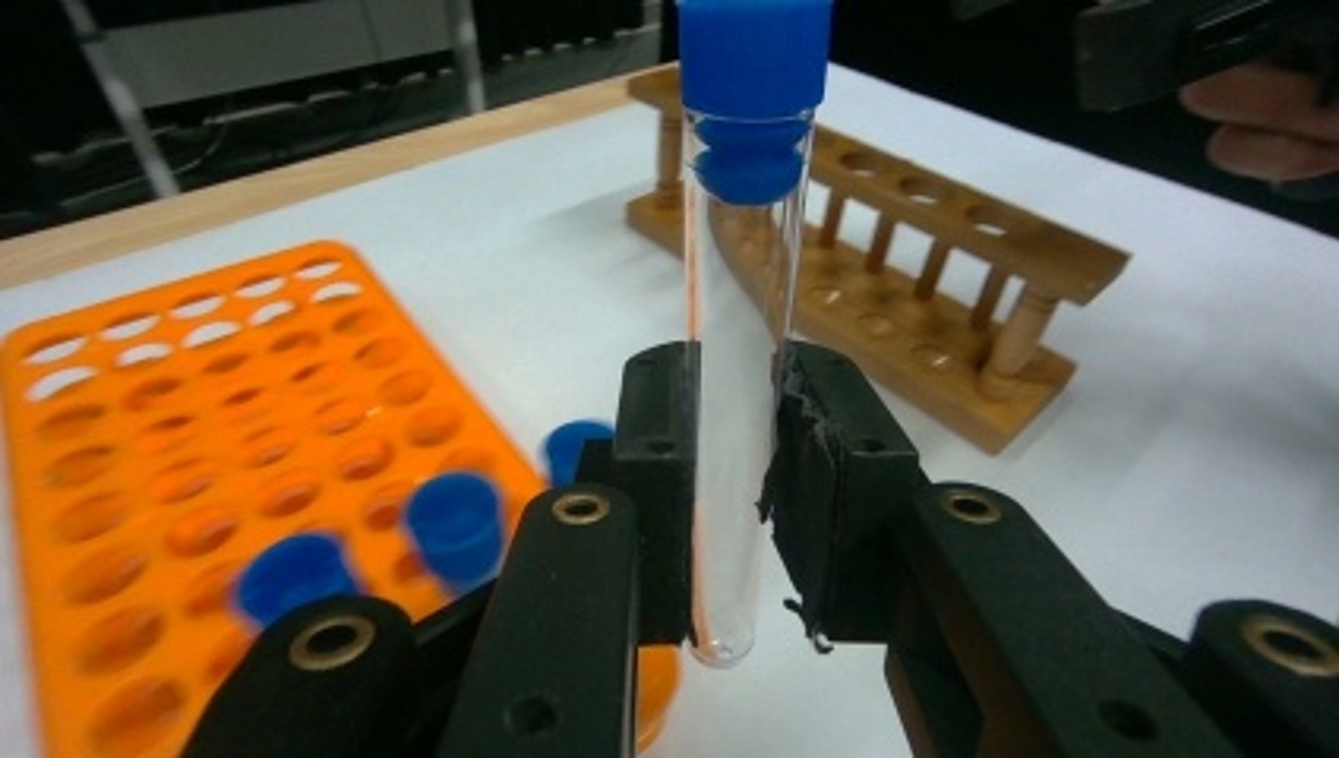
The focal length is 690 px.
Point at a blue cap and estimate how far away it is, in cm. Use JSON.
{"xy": [453, 513], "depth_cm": 11.4}
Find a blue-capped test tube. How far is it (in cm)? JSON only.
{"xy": [750, 39], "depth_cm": 5.7}
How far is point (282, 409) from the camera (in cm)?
22.2
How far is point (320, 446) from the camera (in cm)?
21.0
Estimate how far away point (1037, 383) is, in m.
0.30
